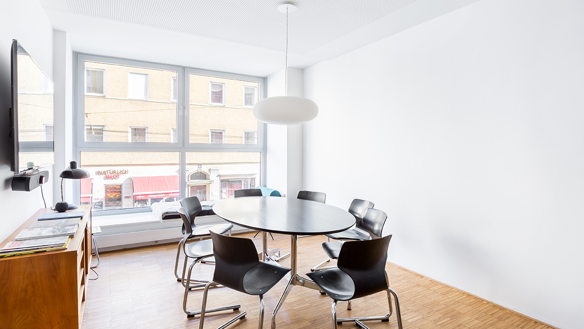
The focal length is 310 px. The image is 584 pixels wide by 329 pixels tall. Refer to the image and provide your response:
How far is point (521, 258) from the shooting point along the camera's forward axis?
2851 mm

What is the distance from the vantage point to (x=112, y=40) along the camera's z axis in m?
4.05

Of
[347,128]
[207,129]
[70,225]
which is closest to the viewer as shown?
[70,225]

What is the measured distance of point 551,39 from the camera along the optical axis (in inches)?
105

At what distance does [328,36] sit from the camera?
150 inches

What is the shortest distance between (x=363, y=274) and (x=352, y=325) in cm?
81

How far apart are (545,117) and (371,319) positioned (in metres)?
2.23

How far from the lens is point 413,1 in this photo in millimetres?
2948

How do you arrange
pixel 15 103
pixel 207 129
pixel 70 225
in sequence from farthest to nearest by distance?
pixel 207 129, pixel 70 225, pixel 15 103

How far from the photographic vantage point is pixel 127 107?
16.0ft

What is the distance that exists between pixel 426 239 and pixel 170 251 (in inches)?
131

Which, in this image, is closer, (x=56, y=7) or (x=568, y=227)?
(x=568, y=227)

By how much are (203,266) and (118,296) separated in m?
1.03

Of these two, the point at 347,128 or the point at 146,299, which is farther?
the point at 347,128

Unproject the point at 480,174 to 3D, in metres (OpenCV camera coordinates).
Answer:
(1.84, 0.10, 3.14)

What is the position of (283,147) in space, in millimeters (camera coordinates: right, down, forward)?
(-157, -310, 5604)

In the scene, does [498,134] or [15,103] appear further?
[498,134]

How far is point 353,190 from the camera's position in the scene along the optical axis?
463 cm

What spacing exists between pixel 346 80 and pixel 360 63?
1.11ft

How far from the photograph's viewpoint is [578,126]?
99.8 inches

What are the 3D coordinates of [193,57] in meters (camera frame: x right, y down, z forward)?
(-1.53, -1.66, 4.81)

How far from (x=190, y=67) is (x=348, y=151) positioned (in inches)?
121

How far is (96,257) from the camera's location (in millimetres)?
3965
